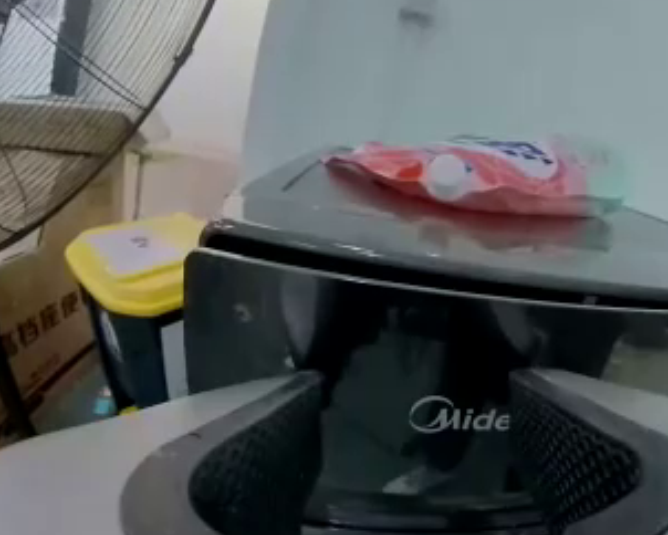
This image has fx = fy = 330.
### i need the depth for the yellow bin located at (133, 257)
~68.9 centimeters

### Tell me how far into the scene the logo located at (463, 418) sits, measured from the camera.
~9.8 centimeters

### Work out how far the surface at (167, 91) is from the camera's viewpoint.
~116.0 centimeters

### Estimate the camera's range to the surface at (136, 60).
~111.7 centimeters

### Can you tell if the surface at (658, 317) is more than 20 centimeters away from the camera? Answer yes or no.
No

### Would the surface at (430, 376) be more than 3.9 centimeters from the camera in this shot? Answer yes or no.
Yes

### How much is the distance from the yellow bin located at (133, 257) to the logo located at (463, 418)?
~75.3 centimeters

